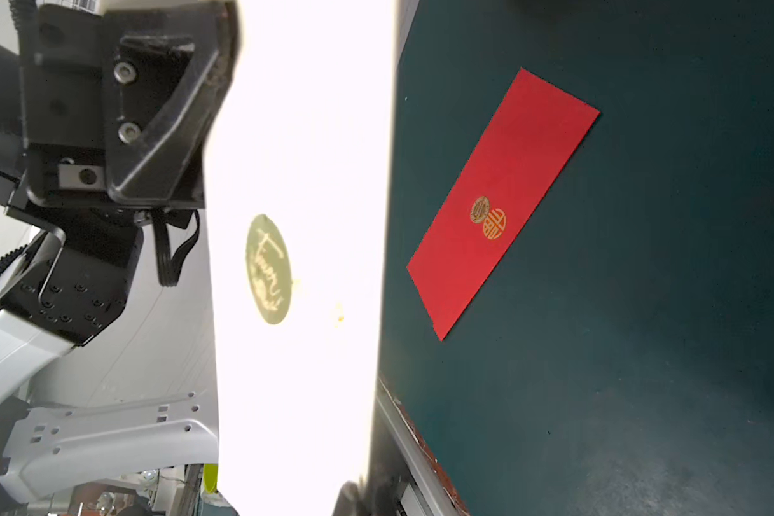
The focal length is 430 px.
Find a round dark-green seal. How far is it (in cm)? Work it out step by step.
Pixel: (269, 269)
Endpoints: (259, 214), (277, 323)
Size in pixels = sqrt((277 - 259)**2 + (323 - 214)**2) = 110 px
Actual size ~ 3.2 cm
Depth = focal length * actual size / size in pixels = 430 * 3.2 / 110 = 12.5 cm
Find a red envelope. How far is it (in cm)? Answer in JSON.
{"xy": [500, 201], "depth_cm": 37.0}
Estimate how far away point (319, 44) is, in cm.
9.2
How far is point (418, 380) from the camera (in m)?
0.413
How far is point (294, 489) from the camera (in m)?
0.134
